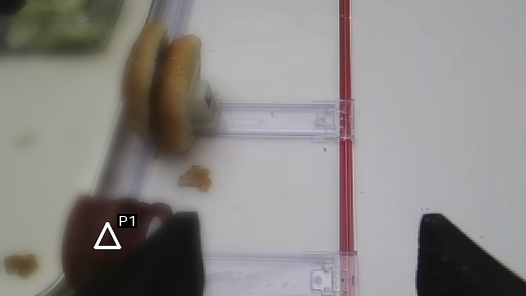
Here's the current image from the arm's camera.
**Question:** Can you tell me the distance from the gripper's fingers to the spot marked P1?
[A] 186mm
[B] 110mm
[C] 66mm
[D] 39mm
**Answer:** A

